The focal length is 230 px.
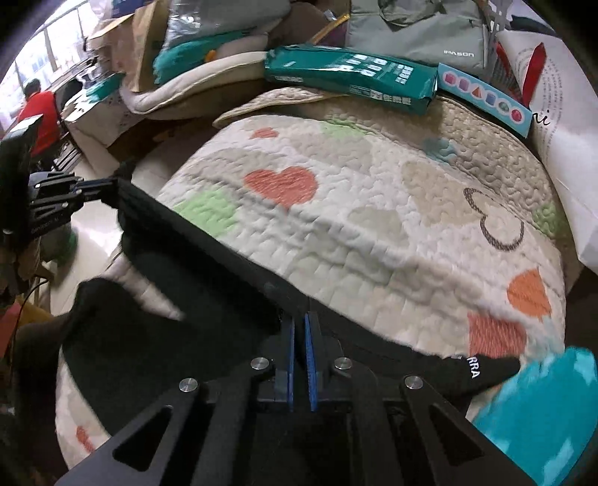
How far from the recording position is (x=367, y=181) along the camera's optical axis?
0.271 m

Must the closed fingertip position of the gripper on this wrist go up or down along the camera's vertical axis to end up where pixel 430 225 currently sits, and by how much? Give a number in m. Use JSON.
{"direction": "up", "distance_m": 0.073}

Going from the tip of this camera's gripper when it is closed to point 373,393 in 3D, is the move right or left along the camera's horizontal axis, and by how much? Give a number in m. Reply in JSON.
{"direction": "right", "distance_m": 0.023}

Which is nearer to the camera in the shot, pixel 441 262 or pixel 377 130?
pixel 441 262

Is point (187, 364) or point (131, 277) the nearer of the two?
point (187, 364)

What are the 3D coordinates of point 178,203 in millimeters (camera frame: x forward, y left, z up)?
(285, 164, 75)

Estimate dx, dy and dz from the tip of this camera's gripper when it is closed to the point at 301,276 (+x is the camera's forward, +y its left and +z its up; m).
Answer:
(0.099, -0.004, 0.017)

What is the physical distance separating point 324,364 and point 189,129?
4.383 feet

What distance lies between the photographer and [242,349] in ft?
0.552

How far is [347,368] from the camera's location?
7.4 centimetres

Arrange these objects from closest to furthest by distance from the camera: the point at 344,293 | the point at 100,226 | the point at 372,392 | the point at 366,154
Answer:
the point at 372,392 < the point at 344,293 < the point at 366,154 < the point at 100,226

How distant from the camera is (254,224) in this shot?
10.03 inches

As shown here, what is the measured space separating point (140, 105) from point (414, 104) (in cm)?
70.6

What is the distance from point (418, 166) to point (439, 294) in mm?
195

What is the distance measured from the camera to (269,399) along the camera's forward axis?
6.2 centimetres

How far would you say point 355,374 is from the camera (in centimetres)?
7.0

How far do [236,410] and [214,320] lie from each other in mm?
136

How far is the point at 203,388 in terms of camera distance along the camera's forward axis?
2.50 inches

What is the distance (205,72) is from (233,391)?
0.536 metres

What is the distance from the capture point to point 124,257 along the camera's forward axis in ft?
0.835

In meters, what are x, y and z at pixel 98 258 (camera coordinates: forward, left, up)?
(0.671, 0.798, -0.005)

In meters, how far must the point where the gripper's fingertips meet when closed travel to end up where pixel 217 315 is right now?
0.085

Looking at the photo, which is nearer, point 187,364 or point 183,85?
point 187,364

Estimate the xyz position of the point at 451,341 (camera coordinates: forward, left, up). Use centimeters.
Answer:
(17.8, -15.4, -8.4)

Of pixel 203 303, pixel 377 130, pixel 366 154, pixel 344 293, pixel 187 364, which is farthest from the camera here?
pixel 377 130

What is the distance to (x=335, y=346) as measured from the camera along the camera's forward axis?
0.087 metres

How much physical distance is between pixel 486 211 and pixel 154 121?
134.6cm
